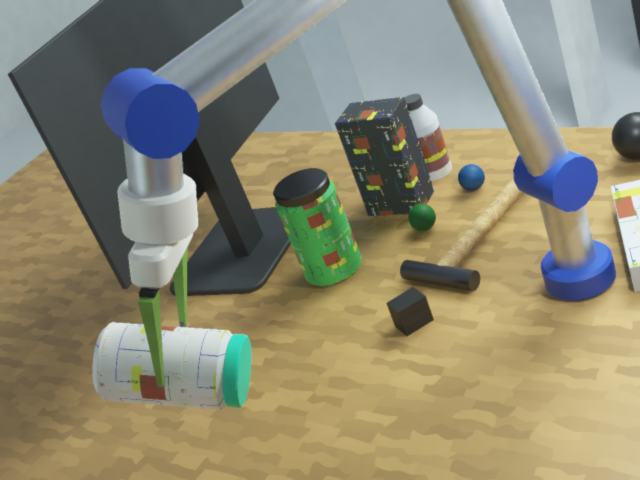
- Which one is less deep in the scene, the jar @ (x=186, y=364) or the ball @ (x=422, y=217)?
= jar
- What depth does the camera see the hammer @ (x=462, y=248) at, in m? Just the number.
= 1.34
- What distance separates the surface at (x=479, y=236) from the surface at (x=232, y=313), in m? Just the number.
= 0.37
